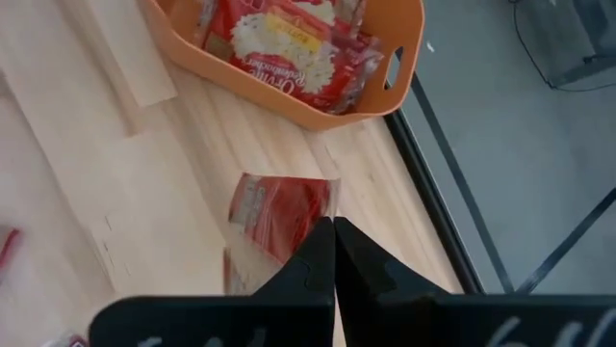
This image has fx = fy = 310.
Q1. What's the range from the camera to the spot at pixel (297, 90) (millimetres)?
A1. 337 mm

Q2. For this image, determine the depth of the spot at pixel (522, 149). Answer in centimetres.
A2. 197.7 cm

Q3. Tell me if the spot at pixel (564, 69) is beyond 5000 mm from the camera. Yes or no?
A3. no

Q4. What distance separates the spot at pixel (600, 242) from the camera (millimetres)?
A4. 2200 mm

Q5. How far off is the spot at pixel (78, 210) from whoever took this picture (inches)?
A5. 11.4 in

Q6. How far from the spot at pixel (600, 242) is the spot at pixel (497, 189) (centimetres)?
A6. 110.7 cm

